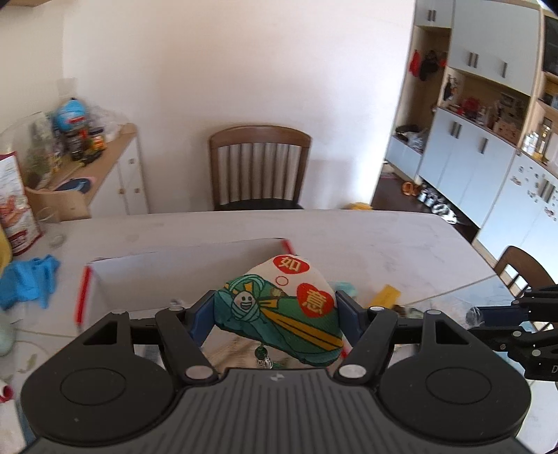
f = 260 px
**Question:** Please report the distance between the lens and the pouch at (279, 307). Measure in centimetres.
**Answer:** roughly 12.6 centimetres

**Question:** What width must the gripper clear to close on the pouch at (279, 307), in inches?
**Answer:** roughly 2.4 inches

